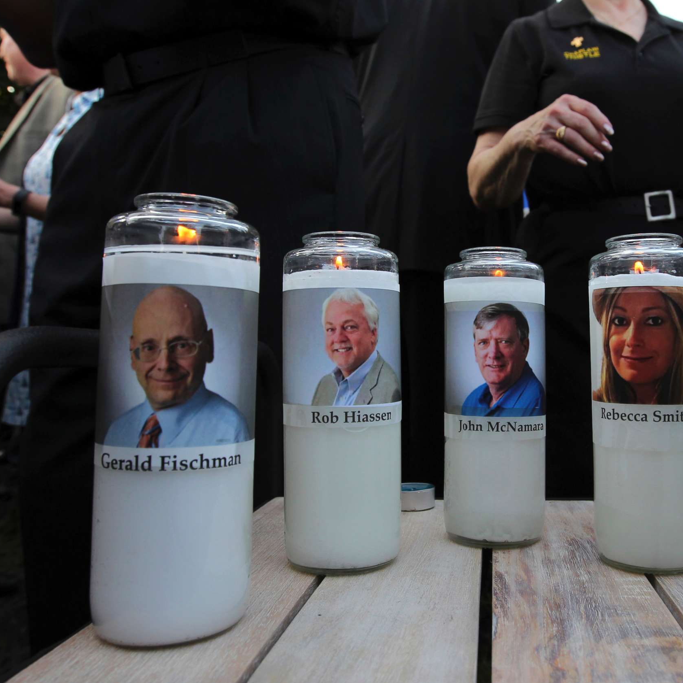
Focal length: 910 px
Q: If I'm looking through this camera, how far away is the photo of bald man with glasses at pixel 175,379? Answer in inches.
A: 16.4 inches
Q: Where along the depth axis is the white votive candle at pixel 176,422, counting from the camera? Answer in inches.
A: 16.3 inches
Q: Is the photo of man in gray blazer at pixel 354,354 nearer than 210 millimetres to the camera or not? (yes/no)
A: no
